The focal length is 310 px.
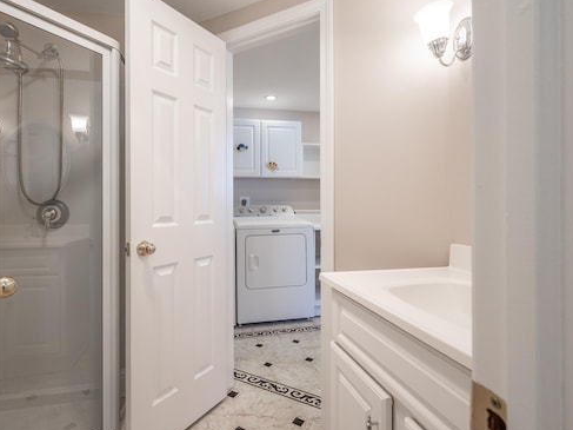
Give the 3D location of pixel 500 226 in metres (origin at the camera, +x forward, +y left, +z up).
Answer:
(0.29, -0.19, -0.01)

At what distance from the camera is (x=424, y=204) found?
1420 mm

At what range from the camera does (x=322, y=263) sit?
62.5 inches

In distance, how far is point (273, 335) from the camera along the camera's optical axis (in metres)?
2.72

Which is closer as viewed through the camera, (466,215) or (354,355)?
(354,355)

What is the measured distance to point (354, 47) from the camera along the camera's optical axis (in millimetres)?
1489

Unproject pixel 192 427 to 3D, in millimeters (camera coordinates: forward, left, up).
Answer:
(1560, 489, -1076)

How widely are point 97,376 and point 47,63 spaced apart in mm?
1470

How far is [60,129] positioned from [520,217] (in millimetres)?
1735

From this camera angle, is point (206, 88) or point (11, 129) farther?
point (206, 88)

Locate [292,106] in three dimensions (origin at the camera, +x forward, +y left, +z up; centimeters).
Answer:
(376, -5, 133)

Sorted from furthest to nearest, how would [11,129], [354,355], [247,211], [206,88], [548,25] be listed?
[247,211] → [206,88] → [11,129] → [354,355] → [548,25]

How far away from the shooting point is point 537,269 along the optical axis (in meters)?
0.26

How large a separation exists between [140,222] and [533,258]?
4.23 ft

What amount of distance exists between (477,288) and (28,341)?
69.0 inches

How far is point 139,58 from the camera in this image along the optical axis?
1.22 meters

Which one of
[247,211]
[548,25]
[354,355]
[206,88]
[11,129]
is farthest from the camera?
[247,211]

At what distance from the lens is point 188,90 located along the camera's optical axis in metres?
1.48

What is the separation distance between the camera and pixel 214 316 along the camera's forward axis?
5.57 feet

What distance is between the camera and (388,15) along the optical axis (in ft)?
4.66

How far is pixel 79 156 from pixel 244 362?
5.67 ft

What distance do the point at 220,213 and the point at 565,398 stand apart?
5.18 ft

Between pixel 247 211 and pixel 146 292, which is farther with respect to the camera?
pixel 247 211
